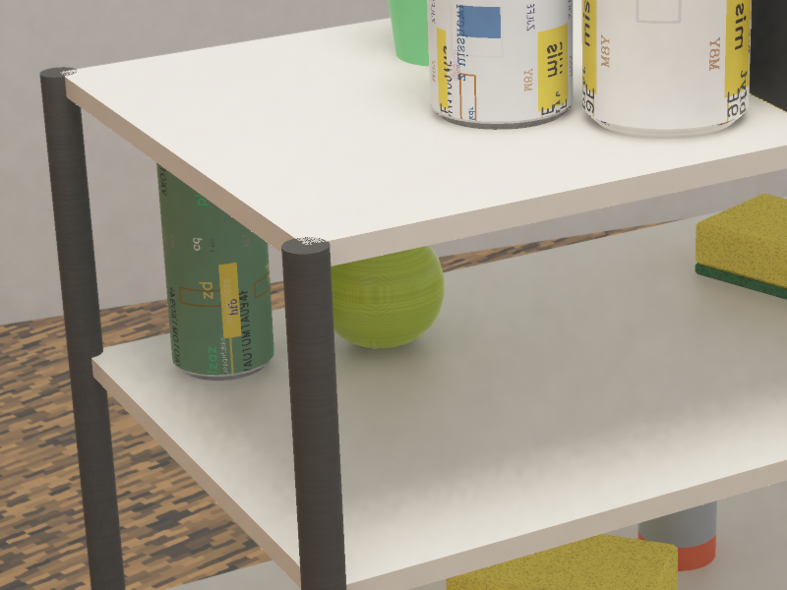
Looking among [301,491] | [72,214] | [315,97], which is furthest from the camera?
[72,214]

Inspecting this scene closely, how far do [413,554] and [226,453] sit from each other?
0.446 ft

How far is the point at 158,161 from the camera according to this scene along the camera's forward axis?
969 millimetres

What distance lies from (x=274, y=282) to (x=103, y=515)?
149.36 inches

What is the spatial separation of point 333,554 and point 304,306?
0.363 feet

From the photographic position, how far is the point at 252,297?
3.547 ft

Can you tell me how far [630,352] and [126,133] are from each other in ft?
0.952

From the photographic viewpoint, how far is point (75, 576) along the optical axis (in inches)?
145.34

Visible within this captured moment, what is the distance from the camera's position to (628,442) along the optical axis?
3.316 feet

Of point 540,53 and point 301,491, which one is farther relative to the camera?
point 540,53

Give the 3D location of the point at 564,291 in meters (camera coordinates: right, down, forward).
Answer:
(0.095, -0.002, 1.191)

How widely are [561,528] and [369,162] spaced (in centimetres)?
18.1

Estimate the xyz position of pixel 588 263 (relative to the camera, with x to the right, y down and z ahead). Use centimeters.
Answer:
(11.2, -1.8, 123.1)

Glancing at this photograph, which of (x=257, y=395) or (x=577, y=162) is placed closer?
(x=577, y=162)

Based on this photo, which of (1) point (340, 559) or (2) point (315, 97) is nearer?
(1) point (340, 559)

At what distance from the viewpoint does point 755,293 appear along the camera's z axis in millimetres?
1179

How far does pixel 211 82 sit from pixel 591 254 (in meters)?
0.293

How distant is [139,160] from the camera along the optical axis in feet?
15.558

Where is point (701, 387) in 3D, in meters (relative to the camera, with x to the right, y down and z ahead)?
(0.154, 0.046, 1.066)

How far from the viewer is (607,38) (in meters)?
0.934

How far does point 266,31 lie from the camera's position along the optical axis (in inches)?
186.42

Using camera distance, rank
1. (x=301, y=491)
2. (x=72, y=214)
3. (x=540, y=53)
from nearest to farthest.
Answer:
(x=301, y=491), (x=540, y=53), (x=72, y=214)

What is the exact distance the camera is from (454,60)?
0.956m
